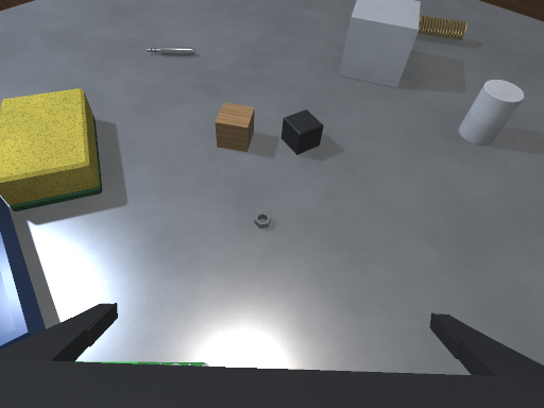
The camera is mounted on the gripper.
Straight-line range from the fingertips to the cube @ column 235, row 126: 18 cm.
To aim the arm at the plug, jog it 10 cm to the left and 15 cm up.
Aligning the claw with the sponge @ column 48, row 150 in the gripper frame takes 15 cm to the left and 6 cm up.
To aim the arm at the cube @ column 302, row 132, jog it 2 cm to the right and 7 cm up.
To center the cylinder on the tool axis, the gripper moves 17 cm to the right and 8 cm up.
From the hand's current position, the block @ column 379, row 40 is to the right.
